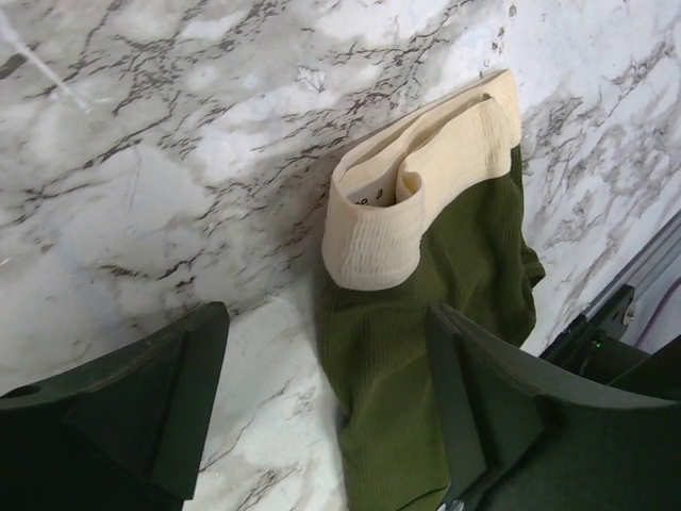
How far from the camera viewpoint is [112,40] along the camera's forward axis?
0.109 metres

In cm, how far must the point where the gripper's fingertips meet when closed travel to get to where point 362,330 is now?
4.2

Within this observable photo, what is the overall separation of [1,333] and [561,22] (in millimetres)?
286

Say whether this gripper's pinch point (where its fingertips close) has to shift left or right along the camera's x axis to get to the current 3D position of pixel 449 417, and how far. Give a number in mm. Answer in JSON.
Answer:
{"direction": "right", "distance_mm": 37}

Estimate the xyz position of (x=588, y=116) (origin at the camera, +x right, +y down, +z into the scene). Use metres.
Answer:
(0.167, -0.098, 0.282)

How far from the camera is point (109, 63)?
0.359 ft

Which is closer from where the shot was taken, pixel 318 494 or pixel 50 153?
pixel 50 153

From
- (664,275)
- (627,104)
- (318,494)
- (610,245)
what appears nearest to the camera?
(318,494)

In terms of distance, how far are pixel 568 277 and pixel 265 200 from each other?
0.298 m

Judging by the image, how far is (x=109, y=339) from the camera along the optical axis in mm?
133

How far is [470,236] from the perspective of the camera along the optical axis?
21.2 cm

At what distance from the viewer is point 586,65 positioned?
0.849 feet

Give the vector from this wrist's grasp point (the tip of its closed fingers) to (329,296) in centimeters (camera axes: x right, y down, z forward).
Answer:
(0.0, -0.3, 3.1)

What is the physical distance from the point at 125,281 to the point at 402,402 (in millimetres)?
150

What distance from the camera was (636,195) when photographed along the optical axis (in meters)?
0.389

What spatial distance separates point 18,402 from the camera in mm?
63

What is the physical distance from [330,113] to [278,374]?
11.1 cm

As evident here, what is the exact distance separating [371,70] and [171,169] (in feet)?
0.280

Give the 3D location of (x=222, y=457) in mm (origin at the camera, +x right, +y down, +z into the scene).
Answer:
(-52, 84, 178)

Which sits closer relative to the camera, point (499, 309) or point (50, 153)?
point (50, 153)

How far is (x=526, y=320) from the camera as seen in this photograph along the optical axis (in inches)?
9.73

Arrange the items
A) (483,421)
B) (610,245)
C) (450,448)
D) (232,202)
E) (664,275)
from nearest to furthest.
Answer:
(483,421) < (450,448) < (232,202) < (610,245) < (664,275)

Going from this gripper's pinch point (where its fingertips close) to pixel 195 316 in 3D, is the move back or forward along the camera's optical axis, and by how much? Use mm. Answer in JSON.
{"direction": "back", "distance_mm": 24}

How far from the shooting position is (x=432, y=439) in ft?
0.829

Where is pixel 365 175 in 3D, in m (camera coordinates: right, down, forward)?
(0.008, -0.033, 0.160)

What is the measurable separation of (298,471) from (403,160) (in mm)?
162

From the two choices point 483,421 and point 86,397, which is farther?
point 483,421
